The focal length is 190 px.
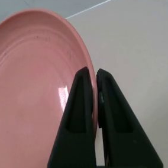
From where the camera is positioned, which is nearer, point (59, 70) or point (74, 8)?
point (59, 70)

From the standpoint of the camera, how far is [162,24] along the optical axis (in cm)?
40.6

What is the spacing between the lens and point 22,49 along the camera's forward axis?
166 mm

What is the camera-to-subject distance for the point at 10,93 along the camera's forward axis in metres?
0.17

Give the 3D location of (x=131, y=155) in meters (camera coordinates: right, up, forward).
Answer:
(0.017, -0.025, 0.069)

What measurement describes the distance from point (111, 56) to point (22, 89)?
0.994 ft

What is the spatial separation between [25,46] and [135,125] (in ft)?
0.40

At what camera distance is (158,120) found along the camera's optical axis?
0.28 m

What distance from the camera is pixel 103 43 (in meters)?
0.48

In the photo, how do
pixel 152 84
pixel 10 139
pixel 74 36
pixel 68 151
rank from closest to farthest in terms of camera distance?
pixel 68 151 < pixel 74 36 < pixel 10 139 < pixel 152 84

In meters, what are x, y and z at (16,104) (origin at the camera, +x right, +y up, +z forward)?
(-0.058, -0.017, 0.162)

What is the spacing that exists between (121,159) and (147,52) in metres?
0.34

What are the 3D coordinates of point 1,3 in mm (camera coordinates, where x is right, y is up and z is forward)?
(-336, 330, 763)

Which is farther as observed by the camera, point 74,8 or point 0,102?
point 74,8

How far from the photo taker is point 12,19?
0.16 meters

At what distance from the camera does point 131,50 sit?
41.1 centimetres

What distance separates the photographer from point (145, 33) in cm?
41.8

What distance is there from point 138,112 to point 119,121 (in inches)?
9.35

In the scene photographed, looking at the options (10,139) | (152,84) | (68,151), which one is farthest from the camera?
(152,84)

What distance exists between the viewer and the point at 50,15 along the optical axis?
13.7cm

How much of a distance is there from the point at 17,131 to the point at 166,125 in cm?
20.8

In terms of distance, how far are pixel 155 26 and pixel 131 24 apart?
2.74 inches

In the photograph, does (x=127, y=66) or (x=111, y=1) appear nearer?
(x=127, y=66)
